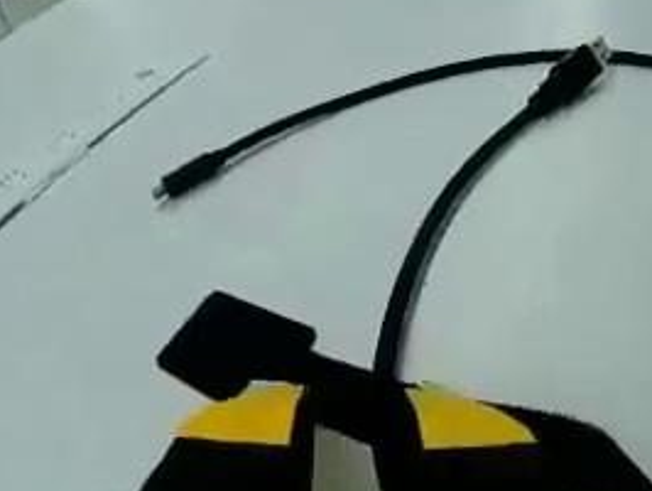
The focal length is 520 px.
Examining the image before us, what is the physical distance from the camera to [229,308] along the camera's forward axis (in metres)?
0.17

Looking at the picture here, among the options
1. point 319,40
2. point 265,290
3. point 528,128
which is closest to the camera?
point 265,290

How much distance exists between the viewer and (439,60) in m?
0.26

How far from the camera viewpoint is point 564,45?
0.24m

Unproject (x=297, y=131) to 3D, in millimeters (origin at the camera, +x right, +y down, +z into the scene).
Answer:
(-14, -54, 243)

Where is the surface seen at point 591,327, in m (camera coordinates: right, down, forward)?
(0.074, 0.026, 0.133)

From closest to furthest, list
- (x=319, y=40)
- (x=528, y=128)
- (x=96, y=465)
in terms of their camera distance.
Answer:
(x=96, y=465) < (x=528, y=128) < (x=319, y=40)

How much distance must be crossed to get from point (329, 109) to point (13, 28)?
216.9cm

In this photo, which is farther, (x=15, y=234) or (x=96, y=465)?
(x=15, y=234)

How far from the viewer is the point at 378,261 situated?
0.17 meters

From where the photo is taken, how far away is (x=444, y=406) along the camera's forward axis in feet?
0.33

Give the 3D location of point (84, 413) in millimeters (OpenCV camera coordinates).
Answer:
(-80, 60, 156)

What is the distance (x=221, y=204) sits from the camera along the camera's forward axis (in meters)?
0.22

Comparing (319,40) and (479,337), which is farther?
(319,40)

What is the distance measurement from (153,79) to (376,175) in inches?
8.48

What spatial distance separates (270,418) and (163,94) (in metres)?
0.28

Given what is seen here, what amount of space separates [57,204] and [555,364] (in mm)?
246

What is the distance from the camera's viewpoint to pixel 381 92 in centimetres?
24.7

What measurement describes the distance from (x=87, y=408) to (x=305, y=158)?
139 mm

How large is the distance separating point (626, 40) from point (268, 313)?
229 millimetres

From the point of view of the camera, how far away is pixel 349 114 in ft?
0.80

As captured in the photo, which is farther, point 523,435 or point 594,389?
point 594,389

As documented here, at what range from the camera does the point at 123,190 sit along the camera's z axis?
246 millimetres
